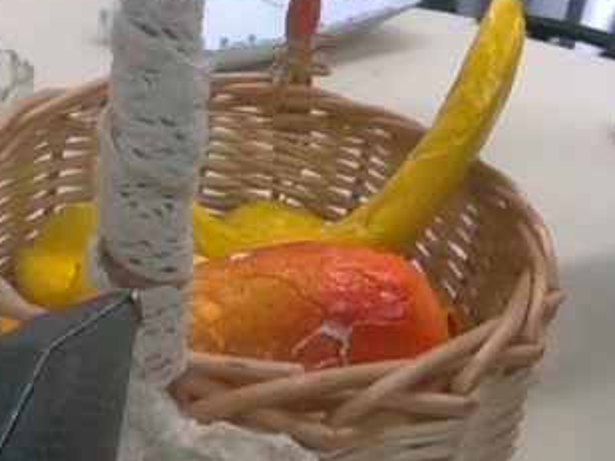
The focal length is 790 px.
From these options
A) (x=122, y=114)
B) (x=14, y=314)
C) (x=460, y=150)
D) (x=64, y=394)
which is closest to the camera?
(x=64, y=394)

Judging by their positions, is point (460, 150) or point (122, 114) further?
point (460, 150)

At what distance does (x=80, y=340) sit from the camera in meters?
0.08

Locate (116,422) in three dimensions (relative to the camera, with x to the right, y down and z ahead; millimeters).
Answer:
(-23, 23, 93)

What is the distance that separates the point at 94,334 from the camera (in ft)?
0.29

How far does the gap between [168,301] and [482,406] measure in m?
0.08

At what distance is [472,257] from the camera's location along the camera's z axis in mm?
286

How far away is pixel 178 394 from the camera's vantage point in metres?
0.16

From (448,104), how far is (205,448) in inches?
6.41

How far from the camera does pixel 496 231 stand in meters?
0.27

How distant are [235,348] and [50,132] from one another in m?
0.12

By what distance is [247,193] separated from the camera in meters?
0.33

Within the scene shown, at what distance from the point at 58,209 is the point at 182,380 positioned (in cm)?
15.2

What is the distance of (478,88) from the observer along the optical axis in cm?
26.6

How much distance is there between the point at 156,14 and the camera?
127mm

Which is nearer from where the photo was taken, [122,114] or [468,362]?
[122,114]

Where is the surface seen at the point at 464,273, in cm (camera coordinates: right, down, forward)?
(5.8, 1.6, 29.1)

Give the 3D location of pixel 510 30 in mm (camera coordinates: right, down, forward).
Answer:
(71, -70, 276)

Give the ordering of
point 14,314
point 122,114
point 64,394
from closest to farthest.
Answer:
point 64,394, point 122,114, point 14,314

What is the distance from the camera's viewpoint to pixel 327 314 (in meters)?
0.21

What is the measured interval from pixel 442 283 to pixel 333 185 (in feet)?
0.21

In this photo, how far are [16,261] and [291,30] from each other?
136 mm
